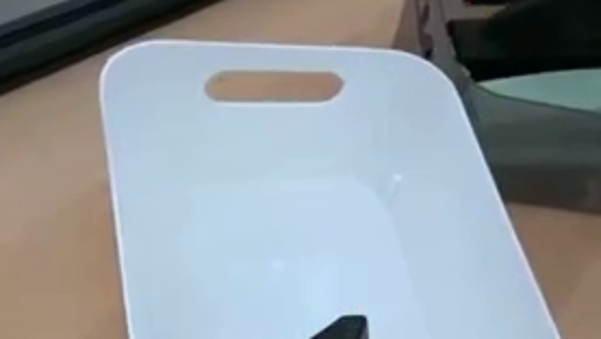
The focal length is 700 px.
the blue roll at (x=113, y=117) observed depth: No blue roll in view
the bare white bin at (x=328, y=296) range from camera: 0.319 meters
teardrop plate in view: Nope
